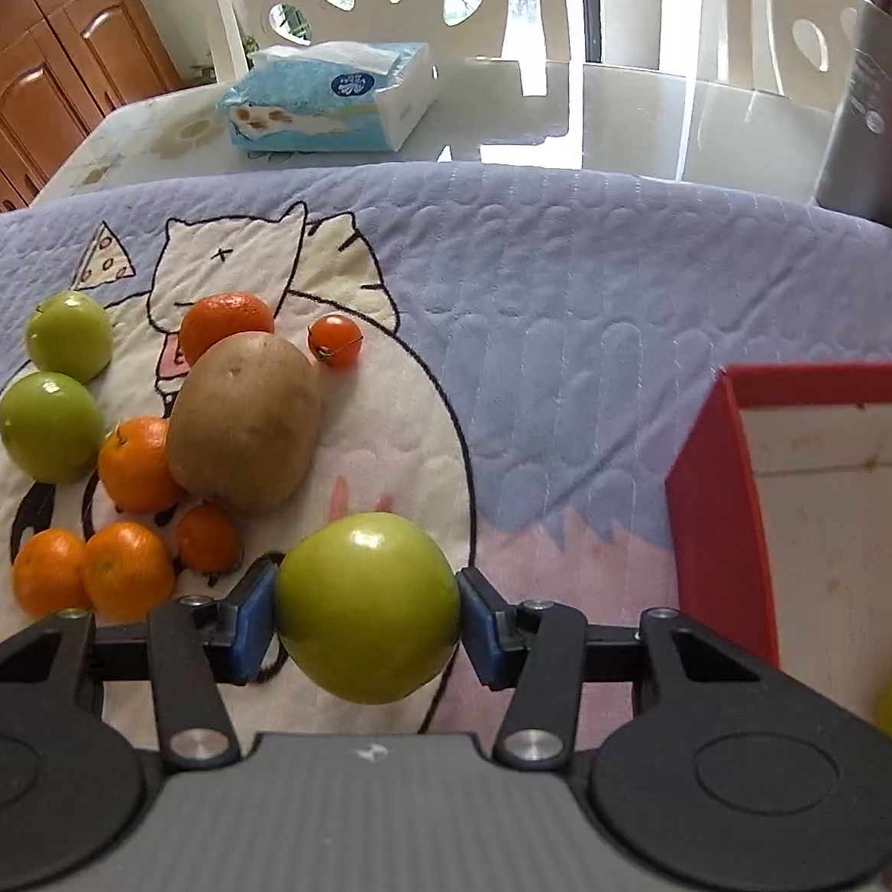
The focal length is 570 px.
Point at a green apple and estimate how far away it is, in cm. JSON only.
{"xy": [365, 593], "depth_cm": 11.2}
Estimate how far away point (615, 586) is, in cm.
16.8
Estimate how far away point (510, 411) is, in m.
0.21
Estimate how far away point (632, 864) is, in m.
0.04
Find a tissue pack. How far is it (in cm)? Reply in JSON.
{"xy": [339, 94], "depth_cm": 31.2}
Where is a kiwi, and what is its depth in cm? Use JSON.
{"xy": [246, 414], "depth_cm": 18.4}
